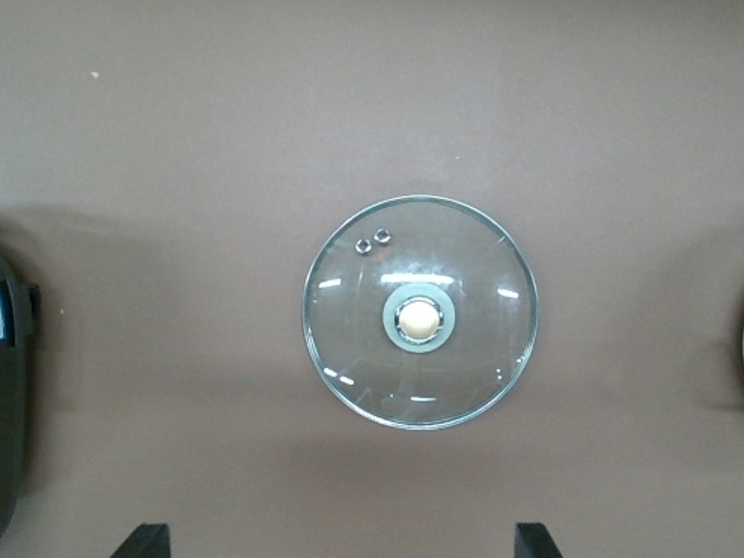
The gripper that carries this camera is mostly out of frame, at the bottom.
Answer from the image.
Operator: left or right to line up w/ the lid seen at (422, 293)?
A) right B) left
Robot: A)
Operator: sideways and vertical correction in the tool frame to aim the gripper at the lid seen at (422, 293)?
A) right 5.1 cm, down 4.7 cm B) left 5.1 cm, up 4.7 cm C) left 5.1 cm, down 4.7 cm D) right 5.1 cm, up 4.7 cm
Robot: D)
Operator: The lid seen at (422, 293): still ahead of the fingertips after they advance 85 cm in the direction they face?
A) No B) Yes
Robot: A)
